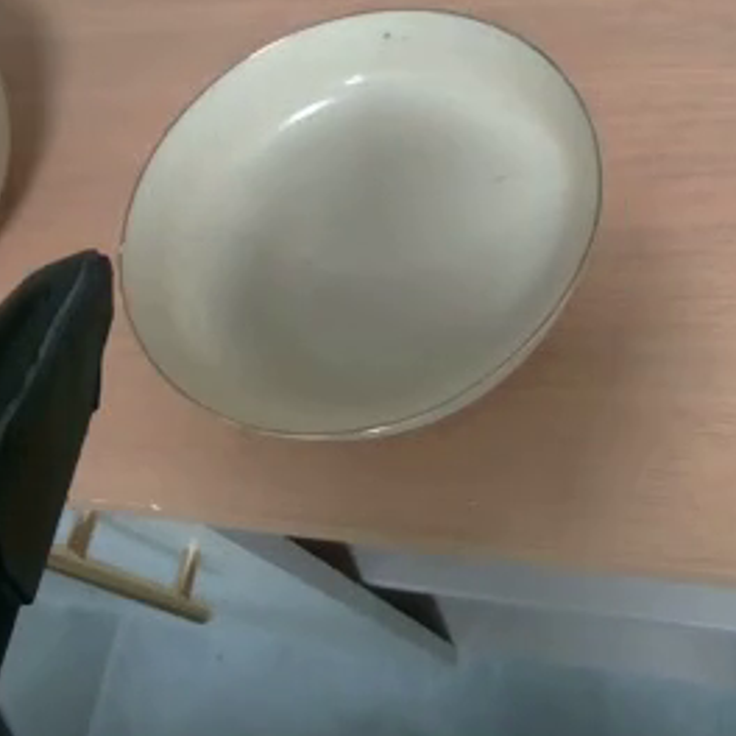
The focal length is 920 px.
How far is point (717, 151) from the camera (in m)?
0.294
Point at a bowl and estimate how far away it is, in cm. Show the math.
Position in the image: (361, 224)
Edges: (126, 224), (595, 224)
Span in pixels = 595 - 126 = 469 px
Actual span ≈ 15.5 cm
Depth = focal length * actual span / span in pixels = 920 * 15.5 / 469 = 30.4 cm
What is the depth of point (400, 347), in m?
0.284
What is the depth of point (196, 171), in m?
0.327
